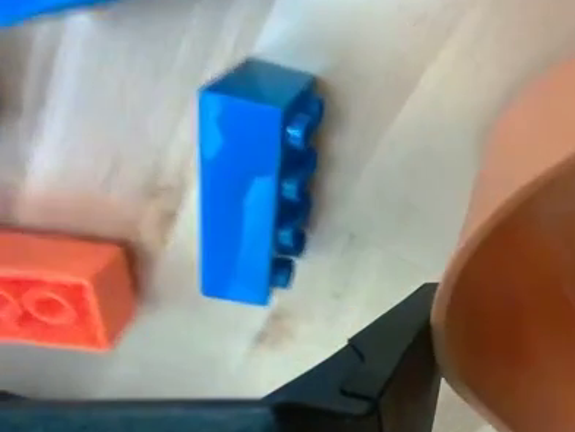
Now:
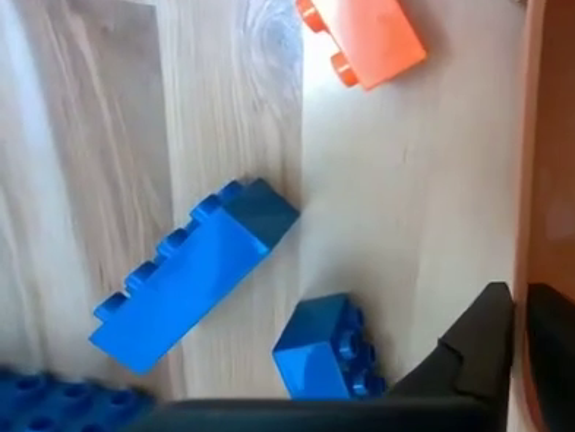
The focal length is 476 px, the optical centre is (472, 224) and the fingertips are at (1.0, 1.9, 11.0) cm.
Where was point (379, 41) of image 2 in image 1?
out of view
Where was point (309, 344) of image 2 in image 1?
[250, 101]
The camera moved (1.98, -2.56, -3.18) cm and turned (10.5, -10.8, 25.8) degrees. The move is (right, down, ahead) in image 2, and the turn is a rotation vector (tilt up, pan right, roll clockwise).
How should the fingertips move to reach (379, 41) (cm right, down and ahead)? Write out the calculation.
Same point in image 1: out of view, so can't triangulate
Depth by eye: about 12.4 cm
Right of the camera = (x - centre x) * depth / focal length = (379 - 472) * 12.4 / 476 = -2.4 cm
Down from the camera = (y - centre y) * depth / focal length = (41 - 224) * 12.4 / 476 = -4.8 cm
Offset = (right, down, depth) - fingertips = (-2.4, -4.8, 12.4) - (1.0, 1.9, 11.0) = (-3.4, -6.7, 1.4) cm
If I closed now, would that point be between the fingertips? no
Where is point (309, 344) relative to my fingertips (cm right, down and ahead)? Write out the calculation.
Same point in image 1: (250, 101)
Lens distortion: small
With the camera's turn undone = (250, 101) rotated by (-10.5, 10.8, -25.8) degrees = (341, 274)
Disparity in y = 274 - 344 = -70 px
Pixels from centre = 274 - 224 = 50 px
Depth = (focal length * move down - pixels from centre * move ahead) / disparity = (476 * (-2.56) - 50 * (-3.18)) / (-70) = (-1218.56 - (-159)) / (-70) = -1059.56 / (-70) = 15.1 cm
Right of the camera = (x - centre x) * depth / focal length = (309 - 472) * 15.1 / 476 = -5.2 cm
Down from the camera = (y - centre y) * depth / focal length = (344 - 224) * 15.1 / 476 = 3.8 cm
Offset = (right, down, depth) - fingertips = (-5.2, 3.8, 15.1) - (1.0, 1.9, 11.0) = (-6.2, 1.9, 4.1) cm
If I closed now, would that point be between the fingertips? no
